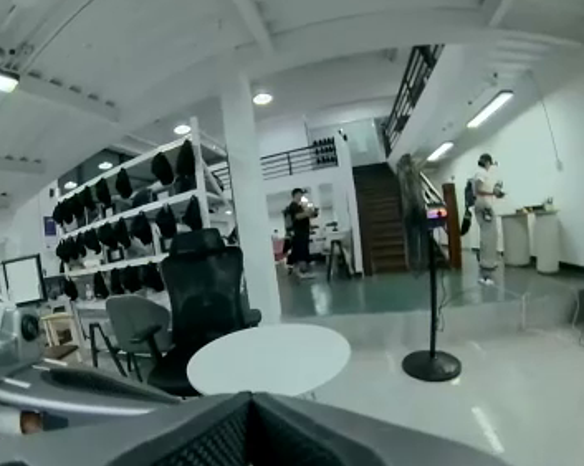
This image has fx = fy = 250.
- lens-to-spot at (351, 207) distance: 3.91 m
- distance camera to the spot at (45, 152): 2.47 m
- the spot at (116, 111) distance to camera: 2.31 m
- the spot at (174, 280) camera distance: 1.36 m
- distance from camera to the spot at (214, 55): 2.19 m
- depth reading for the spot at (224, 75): 2.20 m
